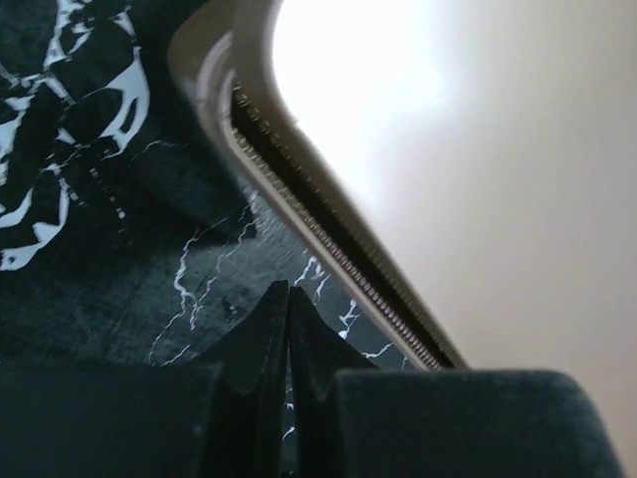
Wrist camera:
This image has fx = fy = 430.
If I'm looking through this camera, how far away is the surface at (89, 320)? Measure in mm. 151
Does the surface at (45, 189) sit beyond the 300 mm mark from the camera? no
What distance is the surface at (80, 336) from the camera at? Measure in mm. 153
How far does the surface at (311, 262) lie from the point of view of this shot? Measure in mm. 180
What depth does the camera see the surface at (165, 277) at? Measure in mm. 156
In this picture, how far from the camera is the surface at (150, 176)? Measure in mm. 137
